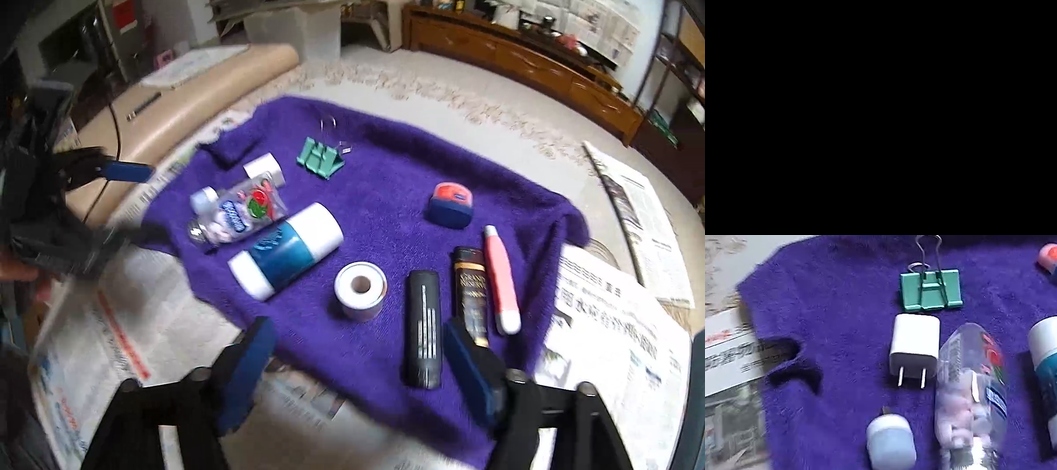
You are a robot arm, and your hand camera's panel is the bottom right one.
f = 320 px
> Determine whether the white plug located at (913, 349) is narrower than 4 cm. (yes/no)
yes
> What's your best estimate of how long the white plug located at (913, 349) is?
around 3.8 cm
> Please tell me whether the white plug located at (913, 349) or the green binder clip located at (930, 288) is farther from the camera.
the green binder clip
